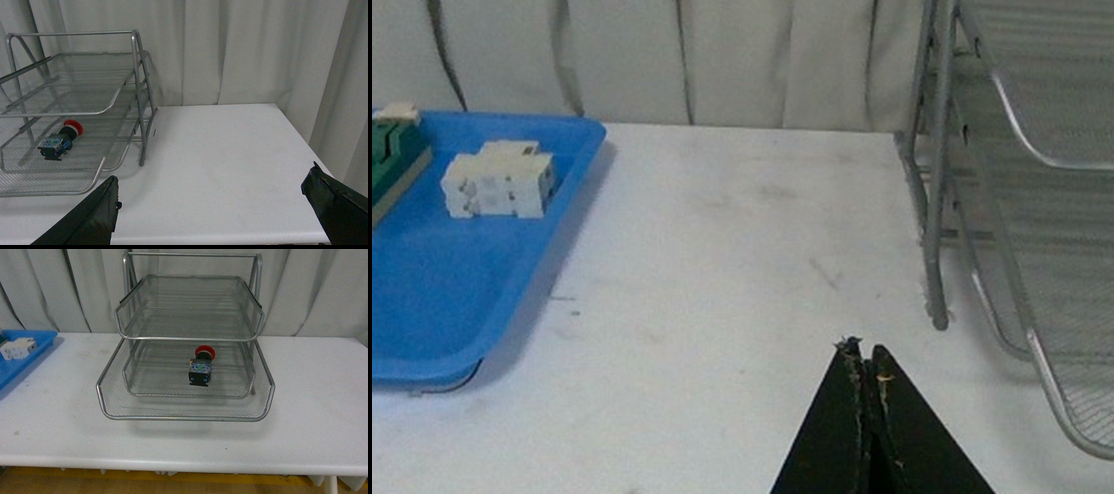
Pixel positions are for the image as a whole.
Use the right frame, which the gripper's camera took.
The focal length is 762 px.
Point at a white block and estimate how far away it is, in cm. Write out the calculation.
Location: (500, 183)
Edge pixels: (443, 177), (556, 180)
Size in pixels = √((556 − 443)² + (180 − 177)²) = 113 px
Actual size ≈ 8.4 cm
Depth = focal length × actual size ÷ size in pixels = 762 × 8.4 ÷ 113 = 56.6 cm
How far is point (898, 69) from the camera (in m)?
0.69
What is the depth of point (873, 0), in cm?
65.5
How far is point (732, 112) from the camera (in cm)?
72.4
